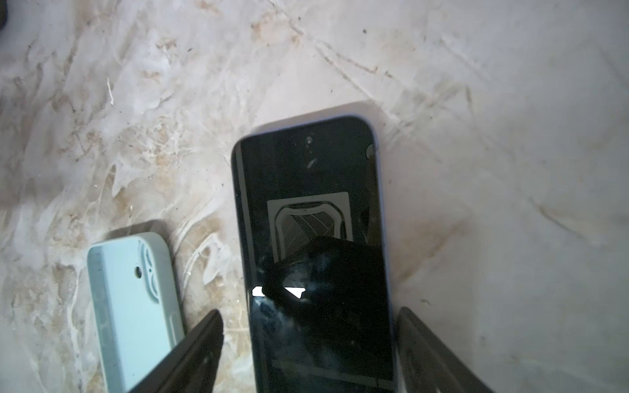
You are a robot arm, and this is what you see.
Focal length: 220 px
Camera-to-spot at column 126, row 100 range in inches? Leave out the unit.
5.8
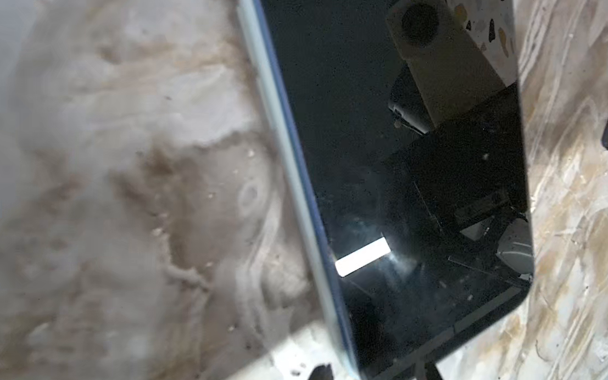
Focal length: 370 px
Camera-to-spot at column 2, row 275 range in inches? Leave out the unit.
3.4
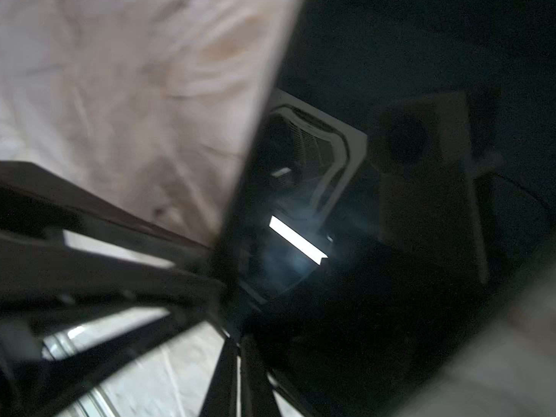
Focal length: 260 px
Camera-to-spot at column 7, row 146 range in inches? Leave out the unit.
6.6
